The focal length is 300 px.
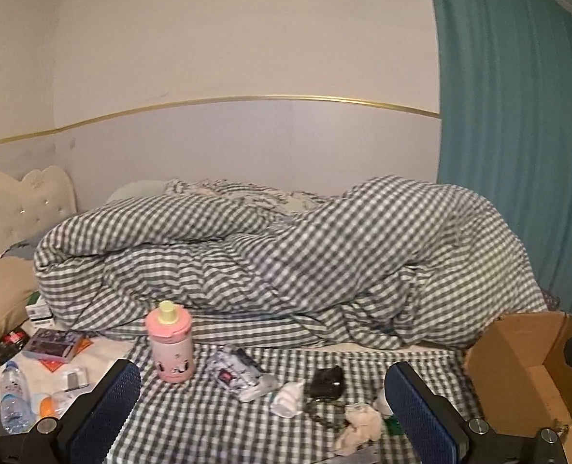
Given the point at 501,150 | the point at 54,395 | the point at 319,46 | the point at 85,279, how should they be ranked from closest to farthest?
the point at 54,395, the point at 85,279, the point at 319,46, the point at 501,150

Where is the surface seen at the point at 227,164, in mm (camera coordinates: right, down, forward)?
(-268, -323, 1367)

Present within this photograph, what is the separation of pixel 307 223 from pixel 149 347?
0.42 meters

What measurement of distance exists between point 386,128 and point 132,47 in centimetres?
132.0

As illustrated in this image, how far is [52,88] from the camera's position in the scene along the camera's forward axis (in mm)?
1214

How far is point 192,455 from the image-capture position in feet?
1.09

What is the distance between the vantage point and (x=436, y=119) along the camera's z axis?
4.119ft

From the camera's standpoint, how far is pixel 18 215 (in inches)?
38.05

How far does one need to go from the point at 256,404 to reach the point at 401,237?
16.02 inches

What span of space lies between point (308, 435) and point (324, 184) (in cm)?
113.9

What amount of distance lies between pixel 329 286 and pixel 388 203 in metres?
0.20

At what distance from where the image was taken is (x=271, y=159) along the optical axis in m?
1.35

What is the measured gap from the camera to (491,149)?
1.31 metres

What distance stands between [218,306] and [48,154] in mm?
1542

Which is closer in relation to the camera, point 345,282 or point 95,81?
point 345,282

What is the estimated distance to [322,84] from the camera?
1243 mm

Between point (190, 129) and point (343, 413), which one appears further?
point (190, 129)

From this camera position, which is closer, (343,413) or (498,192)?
(343,413)

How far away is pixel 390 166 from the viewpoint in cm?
134.1

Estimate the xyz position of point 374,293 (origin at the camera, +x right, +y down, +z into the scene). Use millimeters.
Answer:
(179, 120, 574)

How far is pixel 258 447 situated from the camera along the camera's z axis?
35.9cm

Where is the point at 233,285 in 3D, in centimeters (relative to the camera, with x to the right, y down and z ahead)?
(-10.0, 10.1, 55.5)

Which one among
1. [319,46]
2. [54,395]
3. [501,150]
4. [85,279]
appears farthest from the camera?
[501,150]
